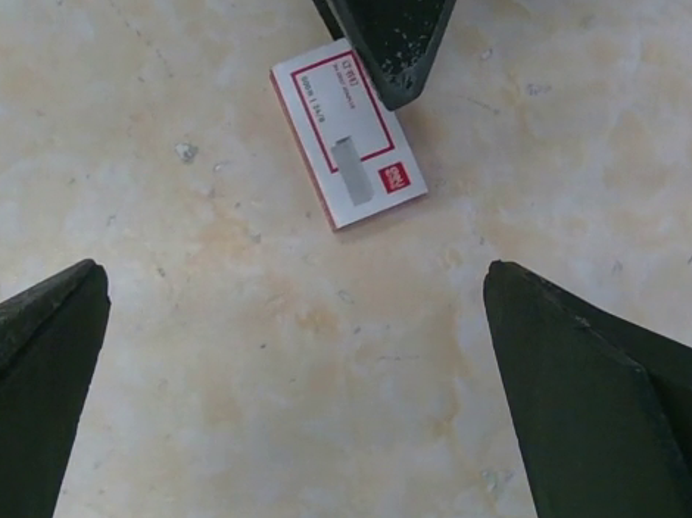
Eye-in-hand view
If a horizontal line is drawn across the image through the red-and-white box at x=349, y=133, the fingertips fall below it.
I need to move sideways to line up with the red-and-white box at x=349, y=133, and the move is 1.7 centimetres to the right.
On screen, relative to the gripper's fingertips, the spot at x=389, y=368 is lower.
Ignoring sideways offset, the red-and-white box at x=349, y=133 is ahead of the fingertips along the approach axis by 9.5 centimetres.
